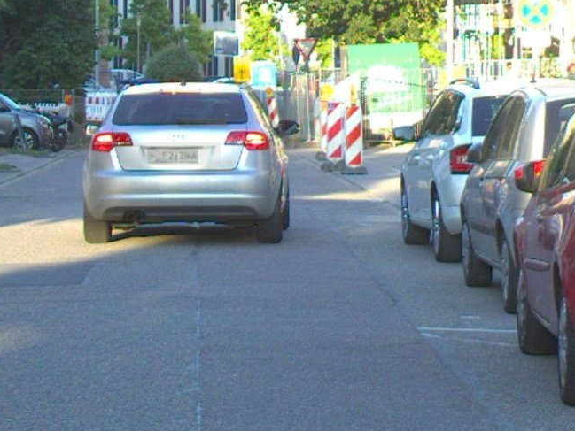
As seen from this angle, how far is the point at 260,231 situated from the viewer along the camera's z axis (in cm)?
2631

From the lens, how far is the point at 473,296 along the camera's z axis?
21428 mm

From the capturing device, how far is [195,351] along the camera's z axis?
16.7 meters

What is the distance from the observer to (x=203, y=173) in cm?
2560

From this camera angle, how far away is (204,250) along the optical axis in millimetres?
25585
